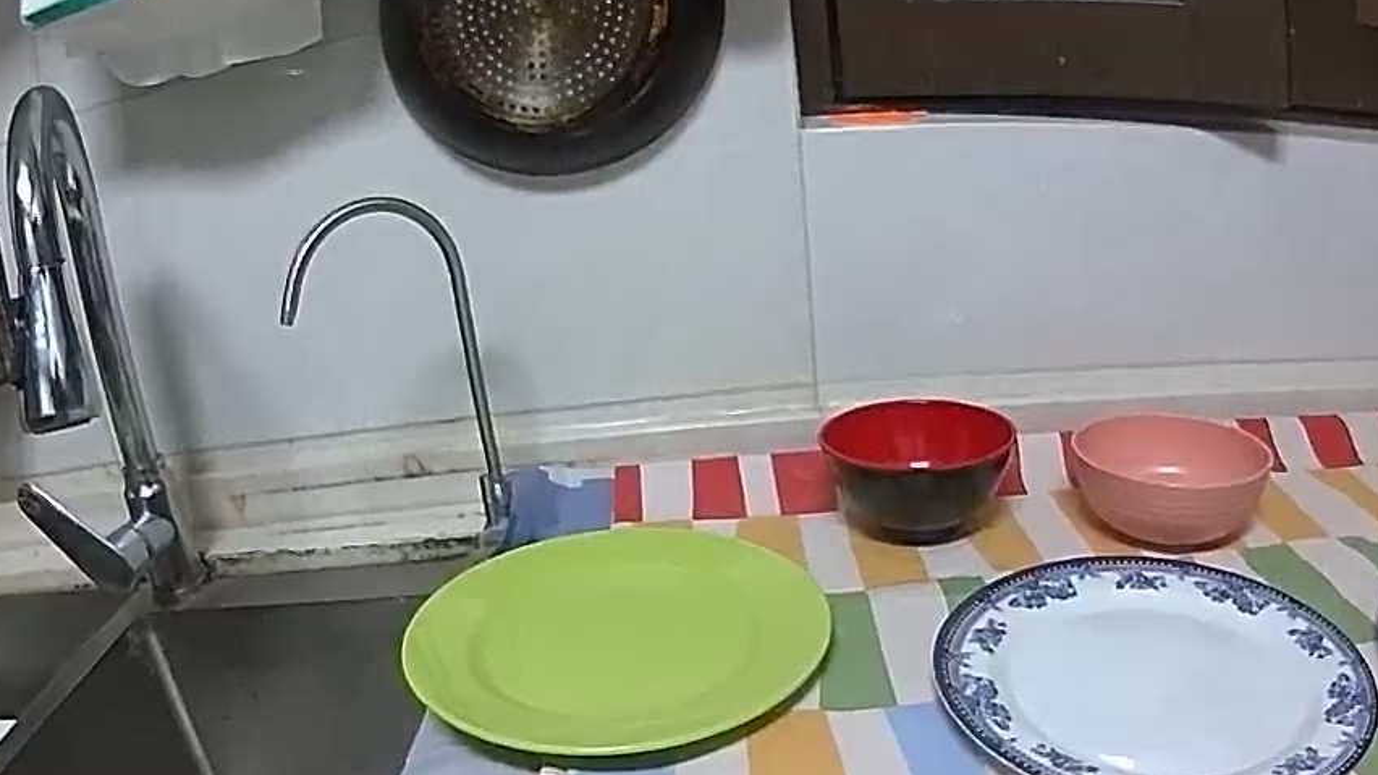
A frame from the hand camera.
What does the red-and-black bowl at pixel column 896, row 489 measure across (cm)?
9.4 cm

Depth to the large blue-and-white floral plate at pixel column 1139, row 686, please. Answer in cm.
41.7 cm

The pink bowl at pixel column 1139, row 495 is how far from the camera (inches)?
19.7 in

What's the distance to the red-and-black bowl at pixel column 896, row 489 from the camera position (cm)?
52.5 cm

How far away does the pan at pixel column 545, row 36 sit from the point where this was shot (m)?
0.527 m

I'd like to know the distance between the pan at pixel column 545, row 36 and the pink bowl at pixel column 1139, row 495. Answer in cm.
42.7 cm

